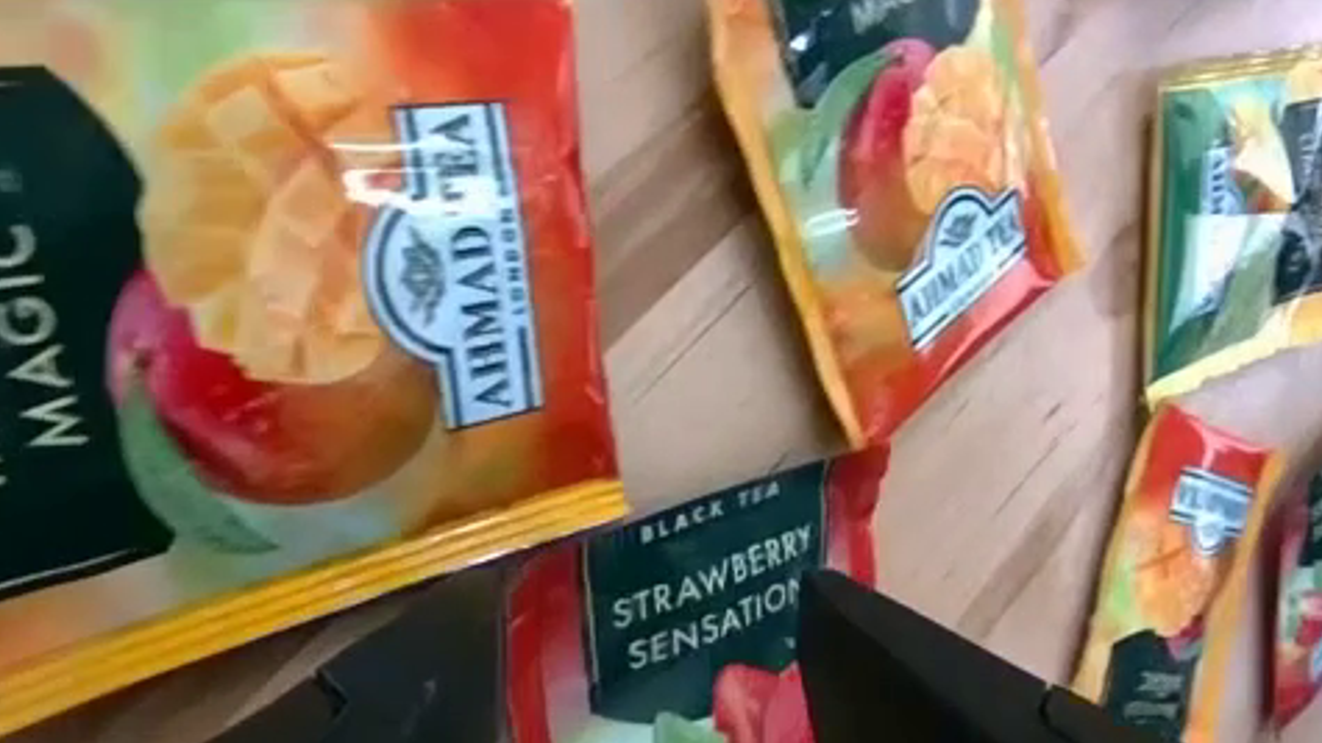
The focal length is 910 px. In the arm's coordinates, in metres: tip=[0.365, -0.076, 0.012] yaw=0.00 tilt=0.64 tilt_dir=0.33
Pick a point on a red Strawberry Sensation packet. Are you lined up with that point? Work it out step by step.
Red Strawberry Sensation packet: pixel (697, 699)
Going straight down, the gripper lands at: (633, 598)
Gap right in the picture ≈ 0.012 m
Gap up in the picture ≈ -0.017 m
Picture right, in the arm's axes = (cos(yaw), sin(yaw)) = (cos(0.00), sin(0.00)) = (1.000, 0.000)
Picture up, in the arm's axes = (-sin(yaw), cos(yaw)) = (0.000, 1.000)
Move = gap right × picture right + gap up × picture up = 0.012 × (1.000, 0.000) + (-0.017) × (0.000, 1.000) = (0.012, -0.017) m
New position = tip + move = (0.365, -0.076) + (0.012, -0.017) = (0.377, -0.093) m
Length of the move = √(0.012² + (-0.017)²) = 0.021 m
Lined up (within 0.02 m)? 0.021 ≥ 0.02, so no
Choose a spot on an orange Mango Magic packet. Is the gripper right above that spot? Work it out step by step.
Orange Mango Magic packet: pixel (165, 310)
Going straight down, the gripper lands at: (633, 598)
Gap right in the picture ≈ -0.053 m
Gap up in the picture ≈ 0.037 m
Picture right, in the arm's axes = (cos(yaw), sin(yaw)) = (cos(0.00), sin(0.00)) = (1.000, 0.000)
Picture up, in the arm's axes = (-sin(yaw), cos(yaw)) = (0.000, 1.000)
Move = gap right × picture right + gap up × picture up = -0.053 × (1.000, 0.000) + 0.037 × (0.000, 1.000) = (-0.053, 0.037) m
New position = tip + move = (0.365, -0.076) + (-0.053, 0.037) = (0.312, -0.039) m
Length of the move = √((-0.053)² + 0.037²) = 0.065 m
Lined up (within 0.02 m)? 0.065 ≥ 0.02, so no
